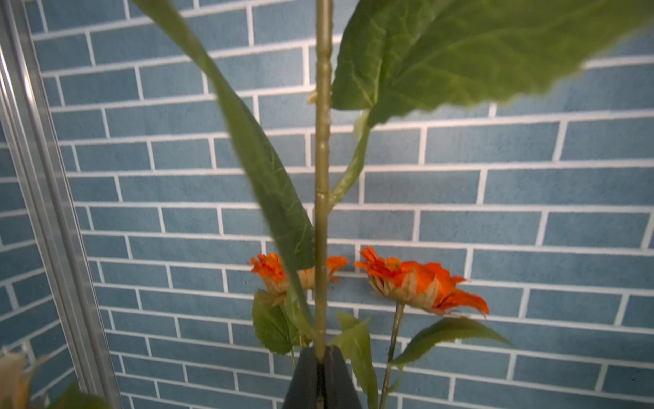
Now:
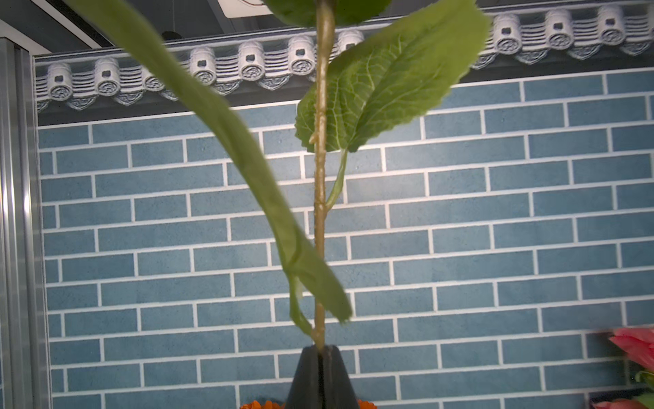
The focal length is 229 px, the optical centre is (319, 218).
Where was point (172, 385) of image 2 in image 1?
[194, 234]
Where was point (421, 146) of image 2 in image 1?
out of view
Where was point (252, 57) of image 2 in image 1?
out of view
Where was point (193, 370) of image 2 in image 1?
[216, 219]
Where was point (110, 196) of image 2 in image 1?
out of view
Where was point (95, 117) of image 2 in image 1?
out of view
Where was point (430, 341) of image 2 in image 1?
[535, 207]
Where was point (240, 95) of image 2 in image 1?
out of view
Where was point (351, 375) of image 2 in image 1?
[407, 242]
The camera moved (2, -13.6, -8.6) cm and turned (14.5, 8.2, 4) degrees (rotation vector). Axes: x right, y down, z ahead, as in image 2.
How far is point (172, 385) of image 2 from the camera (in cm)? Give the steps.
In image 1: (194, 234)
Lens distortion: small, but non-square pixels can throw off triangulation
Depth ~ 36.0 cm
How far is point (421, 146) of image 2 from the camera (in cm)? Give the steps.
In image 1: out of view, so can't triangulate
Depth ~ 35.1 cm
